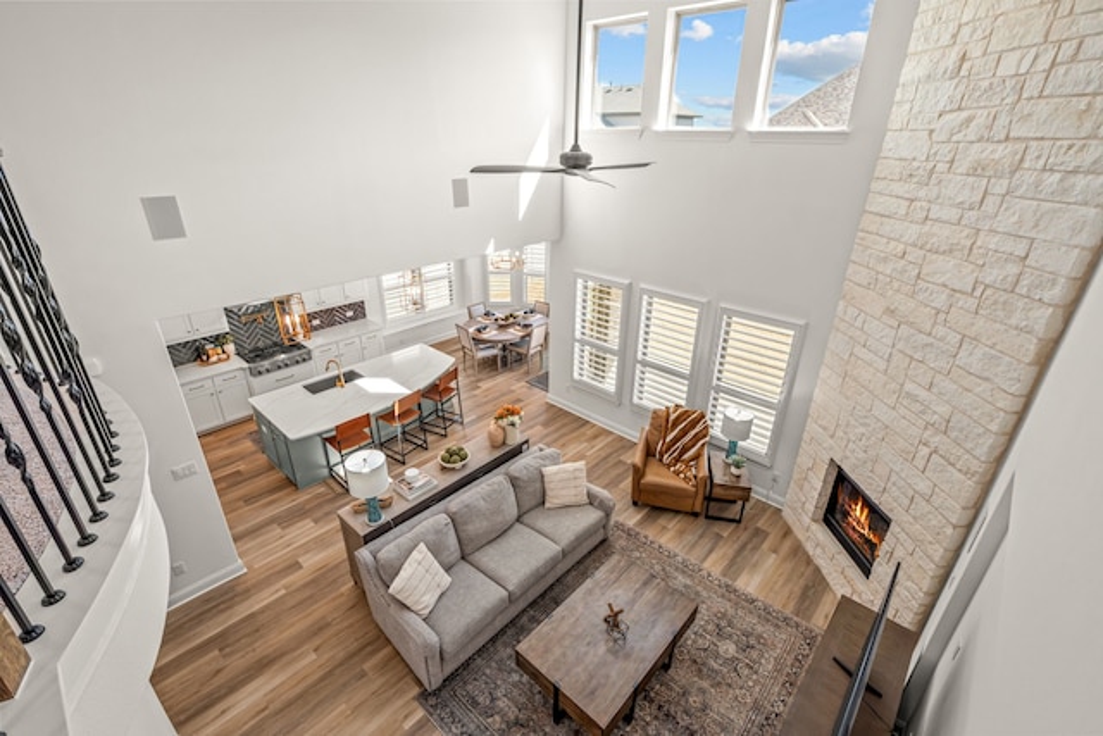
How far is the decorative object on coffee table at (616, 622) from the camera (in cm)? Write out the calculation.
Endpoints: (610, 602), (618, 643)
Actual span ≈ 34.2 cm
Apparent span = √((618 - 610)² + (643 - 602)²) = 42 px
Focal length ≈ 510 px
Depth = focal length · actual span / apparent span = 510 · 34.2 / 42 = 415.3 cm
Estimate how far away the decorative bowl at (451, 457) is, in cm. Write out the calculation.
Endpoints: (437, 458), (468, 458)
Actual span ≈ 35.7 cm
Apparent span = 468 - 437 = 31 px
Depth = focal length · actual span / apparent span = 510 · 35.7 / 31 = 587.3 cm
